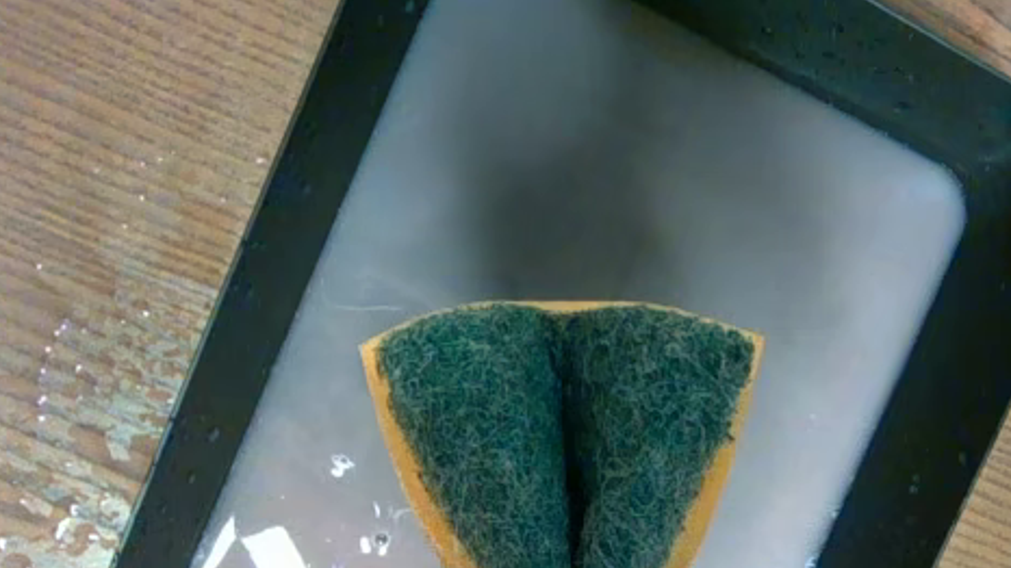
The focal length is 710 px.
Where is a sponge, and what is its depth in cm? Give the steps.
Location: (558, 406)
Opposite edges: (435, 541), (743, 418)
Span in pixels = √((743 - 435)² + (541 - 418)²) = 332 px
Actual span ≈ 4.5 cm
Distance from the camera = focal length × actual span / span in pixels = 710 × 4.5 / 332 = 9.6 cm
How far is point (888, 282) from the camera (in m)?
0.21
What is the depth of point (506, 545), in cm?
8.5
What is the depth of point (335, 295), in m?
0.19
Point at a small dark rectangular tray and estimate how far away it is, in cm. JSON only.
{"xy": [834, 44], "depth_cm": 18.5}
